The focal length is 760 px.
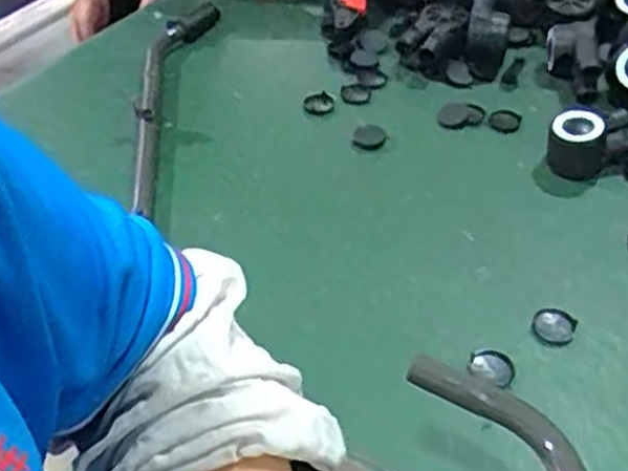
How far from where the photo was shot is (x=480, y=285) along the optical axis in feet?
2.20

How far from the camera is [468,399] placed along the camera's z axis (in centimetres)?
42.8

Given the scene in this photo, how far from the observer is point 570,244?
2.301ft

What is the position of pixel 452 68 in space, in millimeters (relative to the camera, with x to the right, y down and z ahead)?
(161, -193, 880)

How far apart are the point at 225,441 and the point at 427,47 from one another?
665 millimetres

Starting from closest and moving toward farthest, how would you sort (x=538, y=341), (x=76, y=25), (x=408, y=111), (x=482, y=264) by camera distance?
1. (x=538, y=341)
2. (x=482, y=264)
3. (x=408, y=111)
4. (x=76, y=25)

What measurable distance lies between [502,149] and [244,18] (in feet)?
1.30

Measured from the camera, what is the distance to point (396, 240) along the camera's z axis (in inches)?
27.93

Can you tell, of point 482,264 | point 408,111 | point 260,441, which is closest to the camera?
point 260,441

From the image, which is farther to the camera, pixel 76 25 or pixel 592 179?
pixel 76 25

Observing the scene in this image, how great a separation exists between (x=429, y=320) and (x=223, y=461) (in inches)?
13.96

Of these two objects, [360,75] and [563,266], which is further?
[360,75]

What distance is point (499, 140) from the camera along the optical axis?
0.81m

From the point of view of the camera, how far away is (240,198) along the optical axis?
758mm

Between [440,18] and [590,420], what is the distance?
21.74 inches

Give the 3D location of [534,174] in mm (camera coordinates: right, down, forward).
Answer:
(224, -62, 767)

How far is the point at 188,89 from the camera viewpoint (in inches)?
35.41

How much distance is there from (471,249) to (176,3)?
0.56m

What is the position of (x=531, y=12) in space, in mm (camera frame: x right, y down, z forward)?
(279, -287, 969)

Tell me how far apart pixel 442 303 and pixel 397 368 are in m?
0.09

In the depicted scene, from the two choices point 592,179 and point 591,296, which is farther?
point 592,179

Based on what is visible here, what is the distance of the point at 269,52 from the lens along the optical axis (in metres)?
0.94

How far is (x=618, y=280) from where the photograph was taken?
66.4 cm
